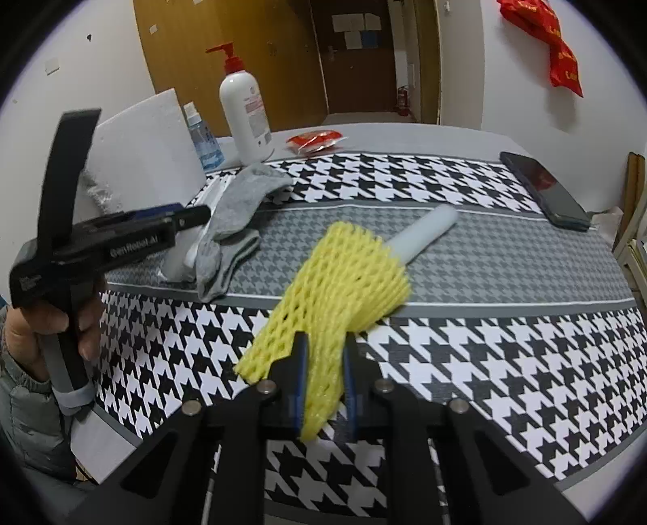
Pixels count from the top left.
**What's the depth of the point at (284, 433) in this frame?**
65 millimetres

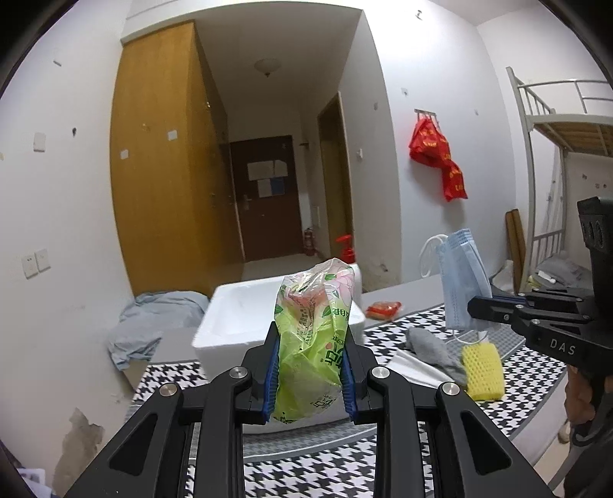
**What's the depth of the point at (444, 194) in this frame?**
1406 millimetres

